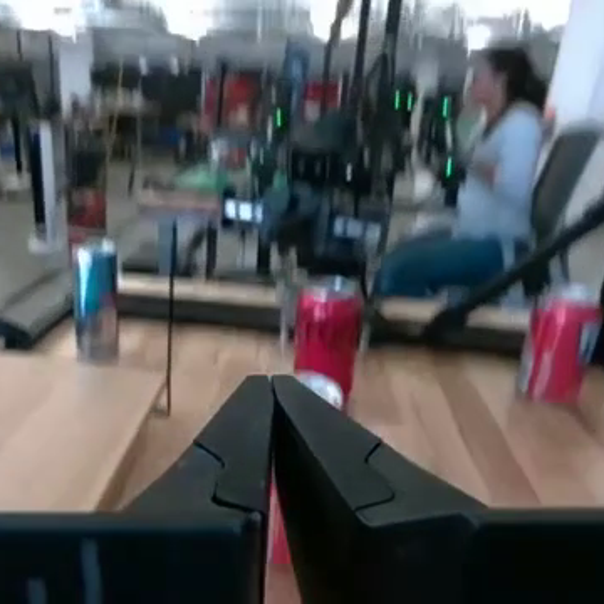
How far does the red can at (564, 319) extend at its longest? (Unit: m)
Approx. 0.128 m
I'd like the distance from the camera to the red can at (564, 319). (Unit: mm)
Approx. 567 mm
